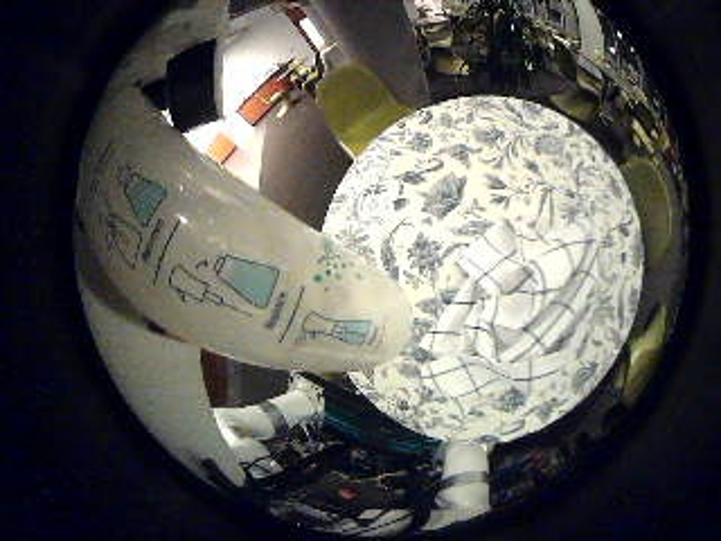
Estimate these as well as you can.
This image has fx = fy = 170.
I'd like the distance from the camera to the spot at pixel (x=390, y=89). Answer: It's 109.1 centimeters away.
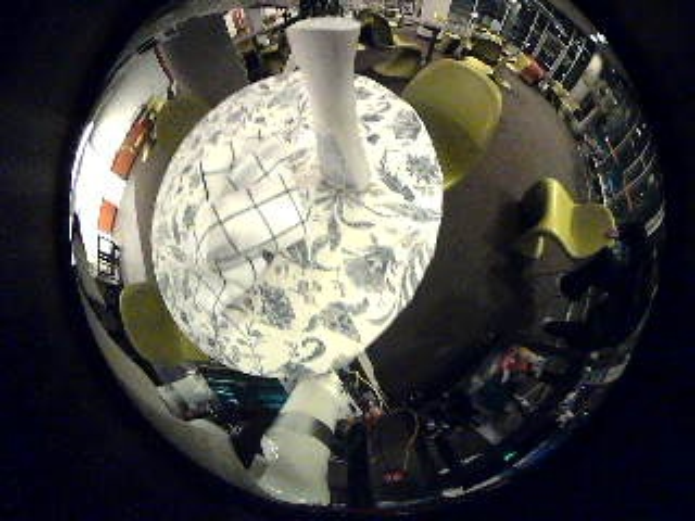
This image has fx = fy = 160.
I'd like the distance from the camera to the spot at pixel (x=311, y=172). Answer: It's 33.0 centimeters away.
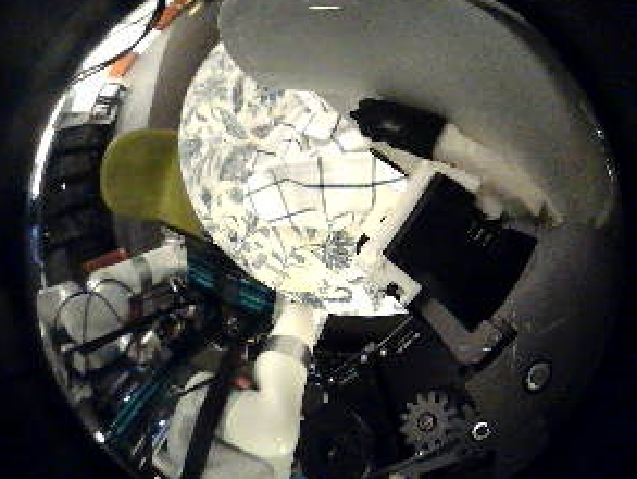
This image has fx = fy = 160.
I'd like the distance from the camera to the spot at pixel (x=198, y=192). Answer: It's 32.0 centimeters away.
